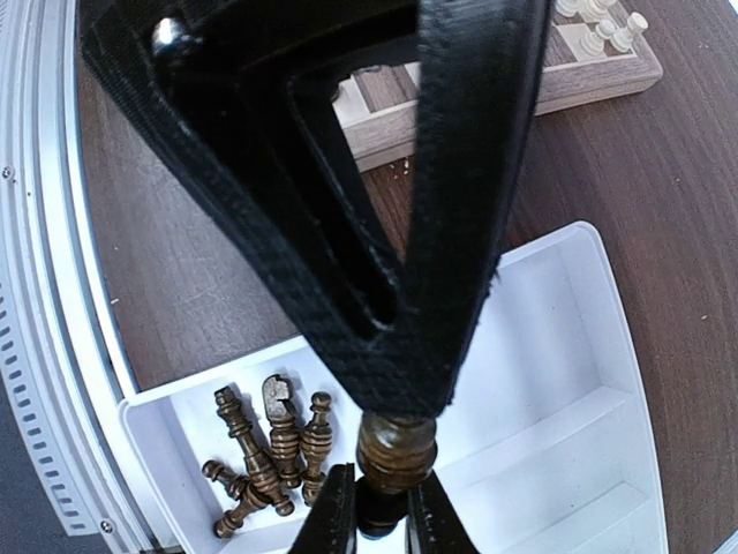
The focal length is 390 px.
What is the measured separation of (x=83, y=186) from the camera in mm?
212

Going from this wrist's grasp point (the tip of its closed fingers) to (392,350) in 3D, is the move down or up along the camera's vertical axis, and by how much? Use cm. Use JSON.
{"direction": "up", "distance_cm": 4.4}

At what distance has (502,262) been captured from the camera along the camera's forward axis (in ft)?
0.58

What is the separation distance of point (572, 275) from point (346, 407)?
5.96 inches

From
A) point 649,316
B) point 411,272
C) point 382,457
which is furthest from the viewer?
point 649,316

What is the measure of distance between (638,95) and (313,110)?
0.29 metres

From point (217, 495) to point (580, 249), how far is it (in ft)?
0.83

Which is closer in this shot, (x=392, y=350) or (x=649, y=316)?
(x=392, y=350)

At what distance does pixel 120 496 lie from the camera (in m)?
0.20

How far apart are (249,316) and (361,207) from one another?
0.527 ft

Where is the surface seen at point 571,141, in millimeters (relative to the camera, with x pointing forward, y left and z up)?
(228, -131, 88)

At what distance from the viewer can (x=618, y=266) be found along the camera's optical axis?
0.22 m

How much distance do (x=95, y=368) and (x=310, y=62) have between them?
0.24 m

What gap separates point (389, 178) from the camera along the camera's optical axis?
22.0cm

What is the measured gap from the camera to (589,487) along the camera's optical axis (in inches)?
8.17

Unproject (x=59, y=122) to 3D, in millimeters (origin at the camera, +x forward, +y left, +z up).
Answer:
(215, 239, 115)

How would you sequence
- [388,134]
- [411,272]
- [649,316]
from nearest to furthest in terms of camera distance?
[411,272] < [388,134] < [649,316]

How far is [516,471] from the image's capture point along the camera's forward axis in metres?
0.21

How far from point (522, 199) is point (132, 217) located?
243 millimetres

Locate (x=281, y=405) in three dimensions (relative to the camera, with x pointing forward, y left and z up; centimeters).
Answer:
(19.2, 4.8, -6.8)

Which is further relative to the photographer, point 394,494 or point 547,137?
point 547,137

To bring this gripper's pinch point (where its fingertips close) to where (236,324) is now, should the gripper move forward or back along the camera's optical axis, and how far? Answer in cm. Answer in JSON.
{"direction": "forward", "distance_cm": 11.9}

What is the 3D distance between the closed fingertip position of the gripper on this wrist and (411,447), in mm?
33

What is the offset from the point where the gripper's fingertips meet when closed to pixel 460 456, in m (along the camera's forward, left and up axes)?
(0.114, -0.048, -0.050)

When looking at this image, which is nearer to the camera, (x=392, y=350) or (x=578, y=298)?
(x=392, y=350)

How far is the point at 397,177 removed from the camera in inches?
8.68

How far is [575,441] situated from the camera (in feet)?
0.69
